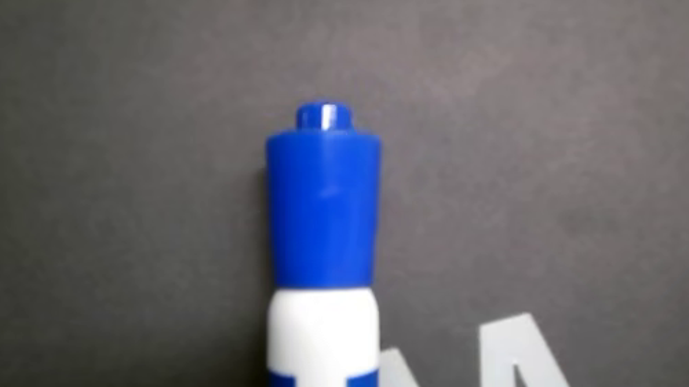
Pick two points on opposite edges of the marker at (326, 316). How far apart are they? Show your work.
Actual size ≈ 1.6 cm
Endpoints: (269, 316), (378, 316)
Size in pixels = 378 - 269 = 109 px
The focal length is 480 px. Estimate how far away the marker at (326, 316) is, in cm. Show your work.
Distance = focal length · actual size / size in pixels = 480 · 1.6 / 109 = 7.0 cm
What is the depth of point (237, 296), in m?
0.08
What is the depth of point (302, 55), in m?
0.09
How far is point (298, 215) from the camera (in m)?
0.07
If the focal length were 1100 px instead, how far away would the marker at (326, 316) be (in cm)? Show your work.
Distance = focal length · actual size / size in pixels = 1100 · 1.6 / 109 = 16.1 cm
